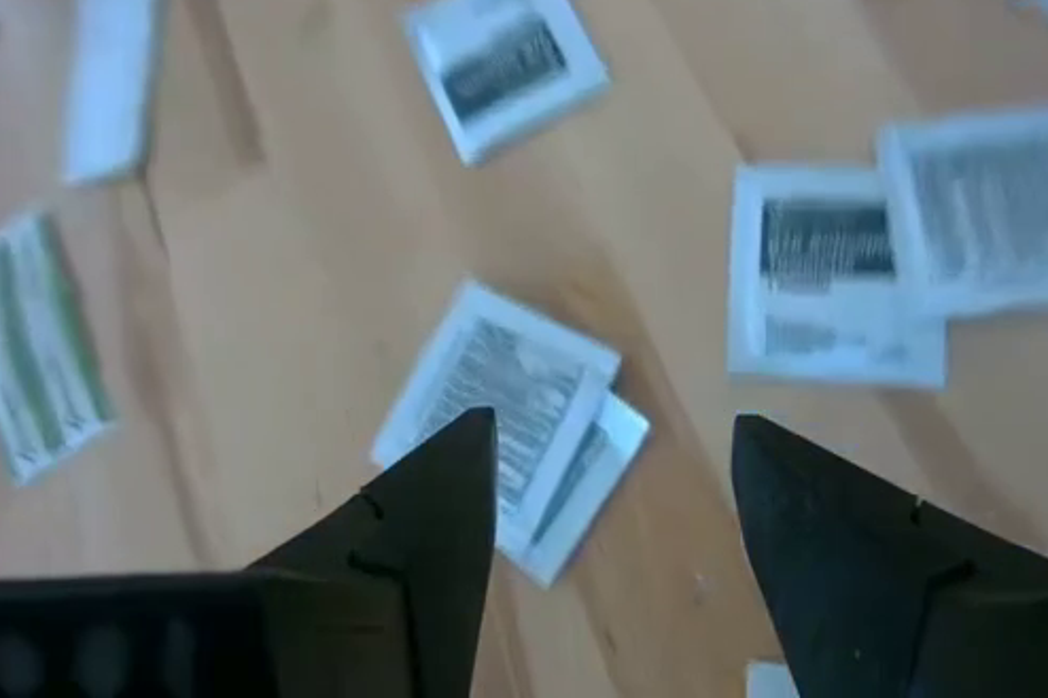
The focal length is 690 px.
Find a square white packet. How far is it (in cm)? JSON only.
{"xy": [514, 68], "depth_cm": 20.7}
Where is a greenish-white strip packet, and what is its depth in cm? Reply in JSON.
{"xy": [47, 404], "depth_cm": 22.1}
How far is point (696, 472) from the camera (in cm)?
17.0
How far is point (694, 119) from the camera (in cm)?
19.1
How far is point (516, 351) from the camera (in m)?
0.18
